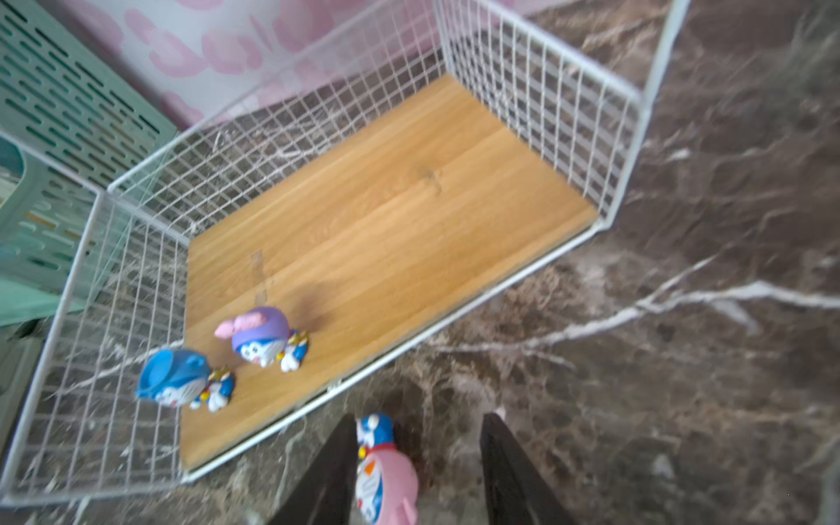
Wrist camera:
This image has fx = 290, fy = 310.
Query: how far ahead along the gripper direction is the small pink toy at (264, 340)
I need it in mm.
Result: 60mm
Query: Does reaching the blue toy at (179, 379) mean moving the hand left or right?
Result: left
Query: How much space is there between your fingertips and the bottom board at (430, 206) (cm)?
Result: 14.4cm
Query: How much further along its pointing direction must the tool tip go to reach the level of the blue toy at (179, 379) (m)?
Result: 0.053m
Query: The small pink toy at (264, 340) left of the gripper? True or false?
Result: true
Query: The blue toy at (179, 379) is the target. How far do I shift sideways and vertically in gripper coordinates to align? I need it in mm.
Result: 131mm to the left and 37mm down
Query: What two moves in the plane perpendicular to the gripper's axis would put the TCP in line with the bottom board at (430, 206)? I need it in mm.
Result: 8mm to the right and 28mm up
